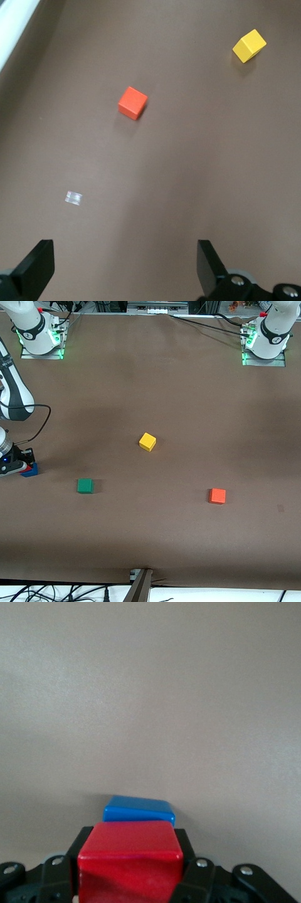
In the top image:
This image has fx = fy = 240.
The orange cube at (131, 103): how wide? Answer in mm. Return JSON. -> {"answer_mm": 55}
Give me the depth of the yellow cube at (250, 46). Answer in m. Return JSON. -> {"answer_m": 0.589}
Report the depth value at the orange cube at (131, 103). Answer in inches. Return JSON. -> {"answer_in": 21.0}
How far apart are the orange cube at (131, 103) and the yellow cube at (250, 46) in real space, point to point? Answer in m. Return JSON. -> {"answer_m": 0.329}
